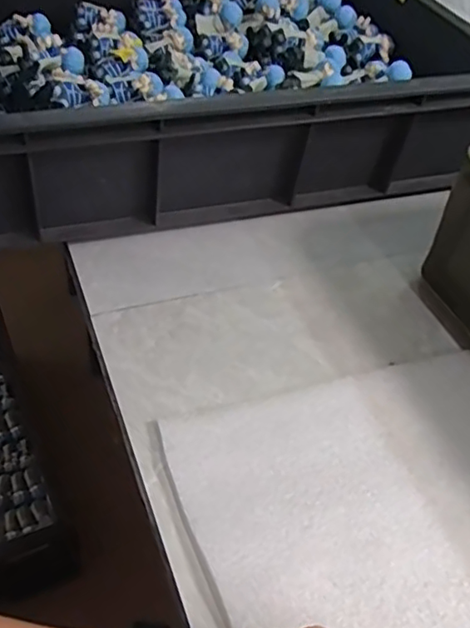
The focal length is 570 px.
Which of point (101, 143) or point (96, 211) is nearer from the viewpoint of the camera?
point (101, 143)

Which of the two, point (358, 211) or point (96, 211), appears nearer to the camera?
point (96, 211)

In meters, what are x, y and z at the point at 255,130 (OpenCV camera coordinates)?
(0.015, -0.152, 0.484)

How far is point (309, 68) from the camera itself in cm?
63.6

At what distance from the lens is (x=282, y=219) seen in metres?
0.565

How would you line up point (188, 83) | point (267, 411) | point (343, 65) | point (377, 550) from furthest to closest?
point (343, 65) > point (188, 83) > point (267, 411) > point (377, 550)

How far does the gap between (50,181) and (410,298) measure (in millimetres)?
321

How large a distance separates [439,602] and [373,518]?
0.056m

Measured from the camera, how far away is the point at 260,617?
1.002 feet

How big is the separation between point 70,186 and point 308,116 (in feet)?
0.675

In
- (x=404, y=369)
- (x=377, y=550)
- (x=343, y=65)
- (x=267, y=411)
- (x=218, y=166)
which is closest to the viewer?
(x=377, y=550)

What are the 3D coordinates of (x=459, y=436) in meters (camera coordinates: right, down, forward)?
(0.157, 0.087, 0.416)

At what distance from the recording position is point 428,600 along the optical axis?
0.331 meters

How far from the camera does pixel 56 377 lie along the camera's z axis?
149.5 centimetres

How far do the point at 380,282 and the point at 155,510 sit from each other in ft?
0.955

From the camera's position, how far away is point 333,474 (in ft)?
1.238

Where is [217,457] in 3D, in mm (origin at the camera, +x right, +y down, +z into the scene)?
(-12, 95, 372)

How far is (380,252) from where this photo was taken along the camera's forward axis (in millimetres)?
555

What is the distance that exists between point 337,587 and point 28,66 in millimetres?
521

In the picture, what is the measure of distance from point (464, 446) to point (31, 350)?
1.237 metres

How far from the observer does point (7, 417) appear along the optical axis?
0.996 m

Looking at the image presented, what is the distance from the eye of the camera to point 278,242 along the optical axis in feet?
1.795

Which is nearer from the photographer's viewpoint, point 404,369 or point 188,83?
point 404,369
